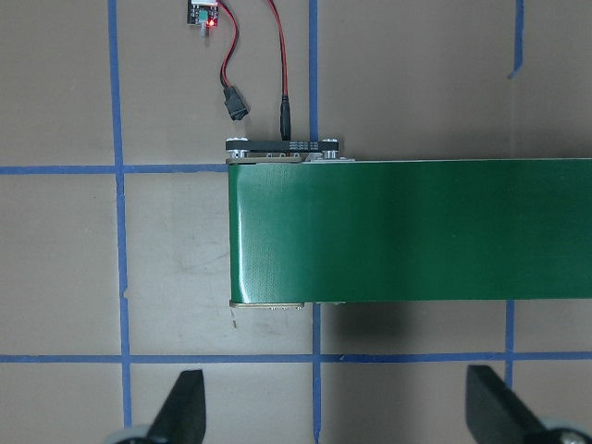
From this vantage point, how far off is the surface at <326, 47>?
51.0 cm
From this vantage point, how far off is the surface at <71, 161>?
52.3 cm
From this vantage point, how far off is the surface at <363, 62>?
51.1 cm
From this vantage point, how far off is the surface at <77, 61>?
51.4 cm
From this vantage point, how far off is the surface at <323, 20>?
50.7 cm
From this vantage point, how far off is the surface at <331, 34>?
50.9 cm
